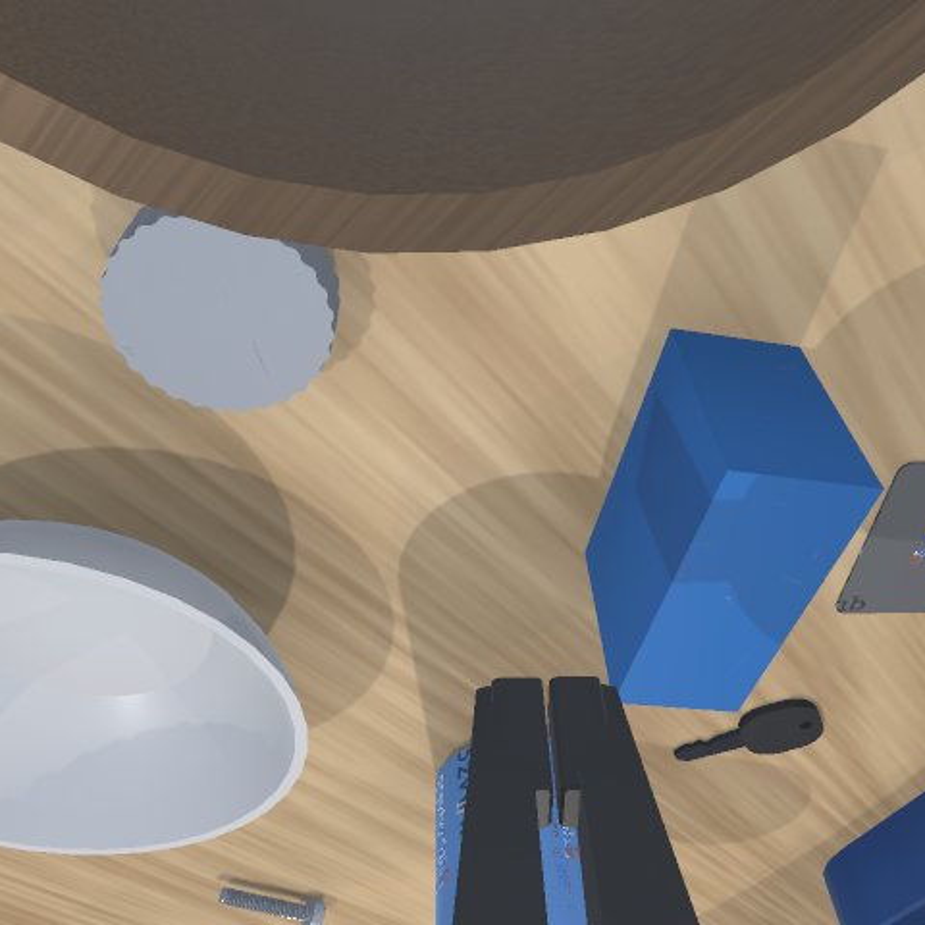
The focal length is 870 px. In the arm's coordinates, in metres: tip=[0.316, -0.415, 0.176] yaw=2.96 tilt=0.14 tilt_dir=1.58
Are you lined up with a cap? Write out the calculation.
Cap: pixel (218, 311)
Going straight down, the gripper lands at: (507, 381)
Gap right in the picture ≈ -0.053 m
Gap up in the picture ≈ 0.026 m
Picture right, in the arm's axes = (cos(yaw), sin(yaw)) = (cos(2.96), sin(2.96)) = (-0.984, 0.181)
Picture up, in the arm's axes = (-sin(yaw), cos(yaw)) = (-0.181, -0.984)
Move = gap right × picture right + gap up × picture up = -0.053 × (-0.984, 0.181) + 0.026 × (-0.181, -0.984) = (0.047, -0.035) m
New position = tip + move = (0.316, -0.415) + (0.047, -0.035) = (0.363, -0.450) m
Length of the move = √(0.047² + (-0.035)²) = 0.059 m
Lined up (within 0.02 m)? 0.059 ≥ 0.02, so no
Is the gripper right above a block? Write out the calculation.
Block: pixel (721, 521)
Going straight down, the gripper lands at: (507, 381)
Gap right in the picture ≈ 0.035 m
Gap up in the picture ≈ 0.000 m
Picture right, in the arm's axes = (cos(yaw), sin(yaw)) = (cos(2.96), sin(2.96)) = (-0.984, 0.181)
Picture up, in the arm's axes = (-sin(yaw), cos(yaw)) = (-0.181, -0.984)
Move = gap right × picture right + gap up × picture up = 0.035 × (-0.984, 0.181) + 0.000 × (-0.181, -0.984) = (-0.034, 0.006) m
New position = tip + move = (0.316, -0.415) + (-0.034, 0.006) = (0.282, -0.409) m
Length of the move = √((-0.034)² + 0.006²) = 0.035 m
Lined up (within 0.02 m)? 0.035 ≥ 0.02, so no
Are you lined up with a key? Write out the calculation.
Key: pixel (764, 731)
Going straight down, the gripper lands at: (507, 381)
Gap right in the picture ≈ 0.082 m
Gap up in the picture ≈ -0.133 m
Picture right, in the arm's axes = (cos(yaw), sin(yaw)) = (cos(2.96), sin(2.96)) = (-0.984, 0.181)
Picture up, in the arm's axes = (-sin(yaw), cos(yaw)) = (-0.181, -0.984)
Move = gap right × picture right + gap up × picture up = 0.082 × (-0.984, 0.181) + (-0.133) × (-0.181, -0.984) = (-0.057, 0.146) m
New position = tip + move = (0.316, -0.415) + (-0.057, 0.146) = (0.259, -0.269) m
Length of the move = √((-0.057)² + 0.146²) = 0.157 m
Lined up (within 0.02 m)? 0.157 ≥ 0.02, so no
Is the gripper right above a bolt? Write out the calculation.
Bolt: pixel (276, 906)
Going straight down, the gripper lands at: (507, 381)
Gap right in the picture ≈ -0.084 m
Gap up in the picture ≈ -0.235 m
Picture right, in the arm's axes = (cos(yaw), sin(yaw)) = (cos(2.96), sin(2.96)) = (-0.984, 0.181)
Picture up, in the arm's axes = (-sin(yaw), cos(yaw)) = (-0.181, -0.984)
Move = gap right × picture right + gap up × picture up = -0.084 × (-0.984, 0.181) + (-0.235) × (-0.181, -0.984) = (0.125, 0.216) m
New position = tip + move = (0.316, -0.415) + (0.125, 0.216) = (0.441, -0.199) m
Length of the move = √(0.125² + 0.216²) = 0.250 m
Lined up (within 0.02 m)? 0.250 ≥ 0.02, so no
